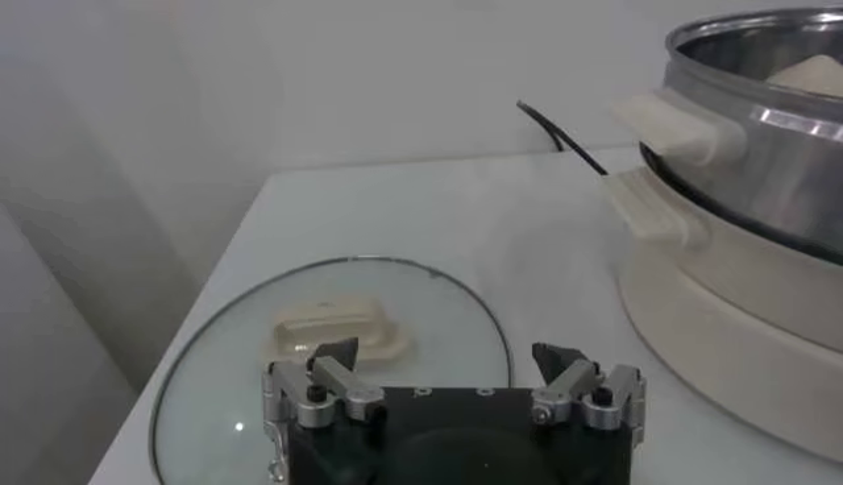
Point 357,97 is 104 mm above the table.
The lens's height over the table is 300 mm.
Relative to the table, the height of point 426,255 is 0 mm.
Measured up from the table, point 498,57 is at 146 mm.
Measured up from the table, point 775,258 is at 140 mm.
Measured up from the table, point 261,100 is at 109 mm.
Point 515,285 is 0 mm above the table.
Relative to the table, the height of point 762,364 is 64 mm.
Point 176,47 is 185 mm above the table.
